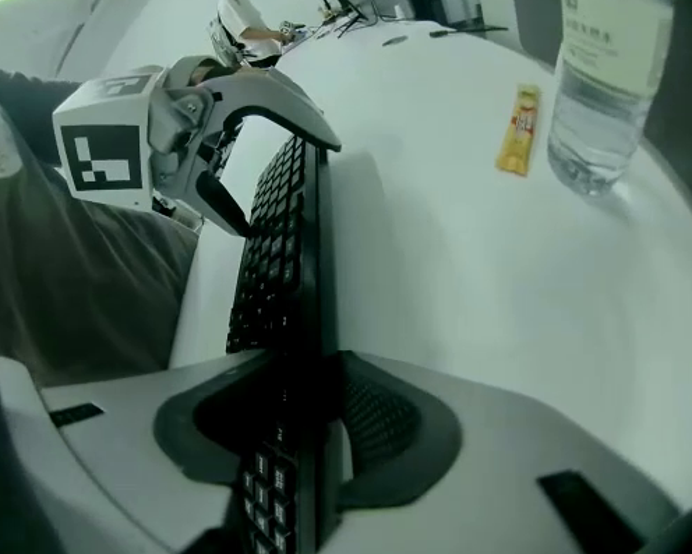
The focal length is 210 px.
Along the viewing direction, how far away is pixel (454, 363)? 0.121m
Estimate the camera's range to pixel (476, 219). 0.142m
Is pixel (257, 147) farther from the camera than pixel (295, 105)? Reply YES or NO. YES
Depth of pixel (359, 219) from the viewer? 0.187m
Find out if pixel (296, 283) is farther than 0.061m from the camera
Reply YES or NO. YES
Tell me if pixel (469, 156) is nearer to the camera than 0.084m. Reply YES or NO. NO
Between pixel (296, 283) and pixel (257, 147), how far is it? 0.401m
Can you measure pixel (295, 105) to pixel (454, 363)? 0.196m
